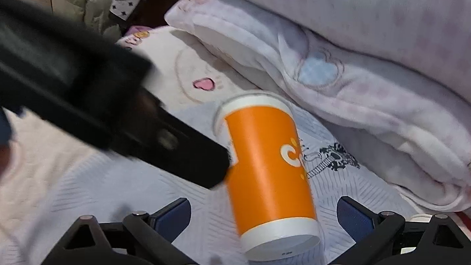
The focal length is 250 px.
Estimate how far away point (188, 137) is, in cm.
8.4
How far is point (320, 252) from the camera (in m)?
0.201
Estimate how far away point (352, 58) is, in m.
0.290
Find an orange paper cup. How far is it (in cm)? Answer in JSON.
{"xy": [271, 200], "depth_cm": 16.4}
